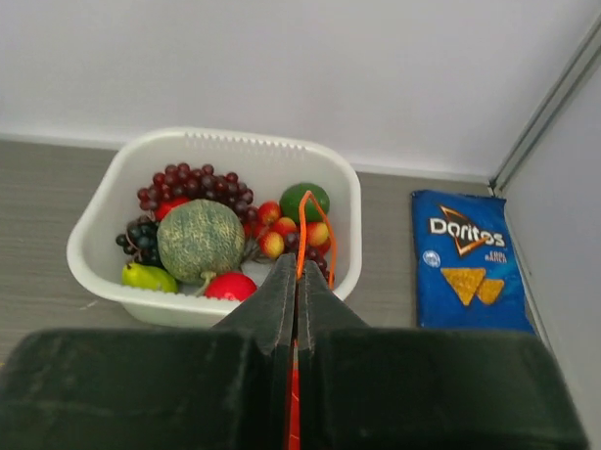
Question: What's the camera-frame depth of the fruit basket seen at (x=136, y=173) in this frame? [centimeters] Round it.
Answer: Around 56 centimeters.

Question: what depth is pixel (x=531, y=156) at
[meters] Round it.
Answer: 0.71 meters.

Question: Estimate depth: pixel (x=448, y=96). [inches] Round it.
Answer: Its depth is about 26 inches.

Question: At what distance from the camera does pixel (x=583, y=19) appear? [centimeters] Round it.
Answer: Pixel (x=583, y=19) sits about 56 centimeters away.

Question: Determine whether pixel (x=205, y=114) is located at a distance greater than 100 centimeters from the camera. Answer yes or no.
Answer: no

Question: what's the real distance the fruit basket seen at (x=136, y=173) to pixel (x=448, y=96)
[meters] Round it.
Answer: Roughly 0.53 meters in a straight line.

